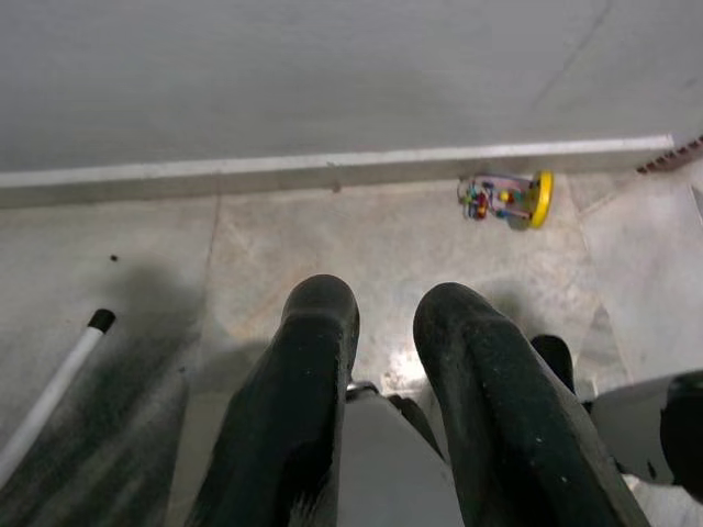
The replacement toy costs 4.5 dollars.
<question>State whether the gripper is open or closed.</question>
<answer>It is open.</answer>
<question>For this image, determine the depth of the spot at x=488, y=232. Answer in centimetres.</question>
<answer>70.1 centimetres</answer>
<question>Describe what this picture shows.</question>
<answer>Two dark gripper fingers reach over a pale stone floor beside a grey wall, with a colourful beaded toy with a yellow base lying near the wall and a white rod with a black tip to the left.</answer>
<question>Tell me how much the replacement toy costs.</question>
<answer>The replacement toy costs 4.5 dollars.</answer>
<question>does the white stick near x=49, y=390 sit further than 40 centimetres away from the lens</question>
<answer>yes</answer>
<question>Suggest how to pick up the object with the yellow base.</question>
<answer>Grip it gently by its base.</answer>
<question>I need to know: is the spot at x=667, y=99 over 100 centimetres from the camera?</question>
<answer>no</answer>
